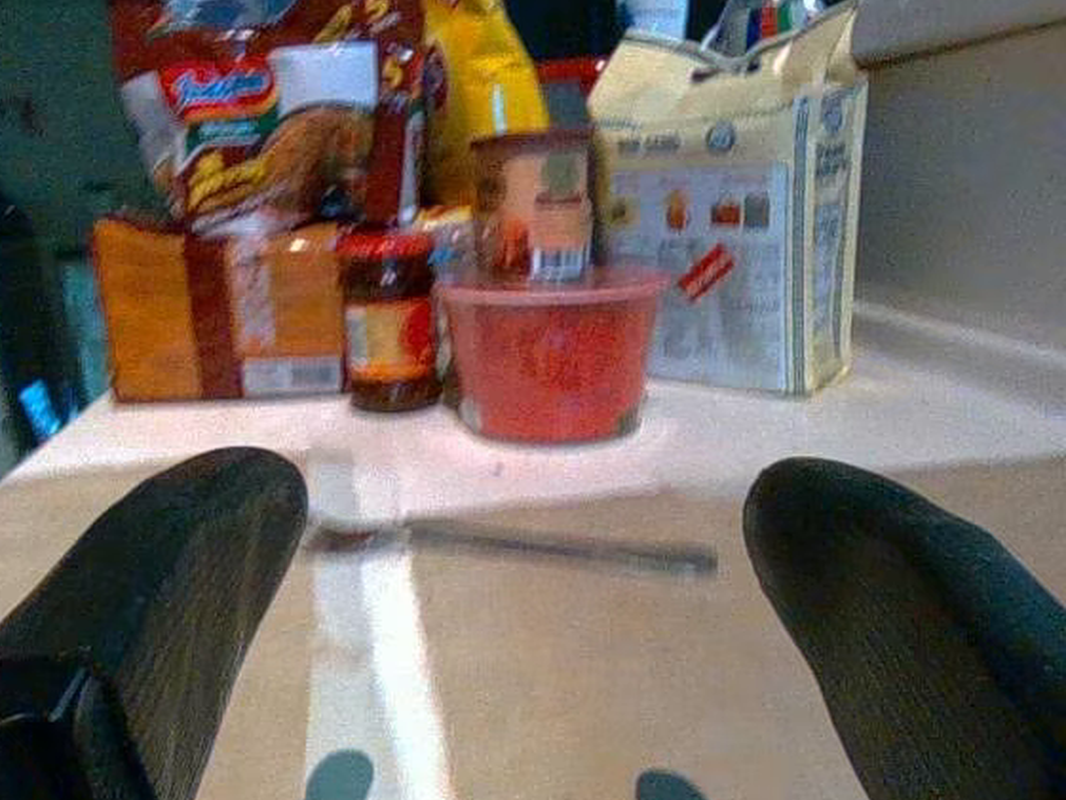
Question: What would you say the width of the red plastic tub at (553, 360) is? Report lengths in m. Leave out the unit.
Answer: 0.097

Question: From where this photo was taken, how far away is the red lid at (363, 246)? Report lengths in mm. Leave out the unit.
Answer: 443

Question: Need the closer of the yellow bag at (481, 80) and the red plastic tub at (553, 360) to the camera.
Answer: red plastic tub

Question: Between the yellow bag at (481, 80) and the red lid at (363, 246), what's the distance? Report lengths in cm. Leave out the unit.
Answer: 13.5

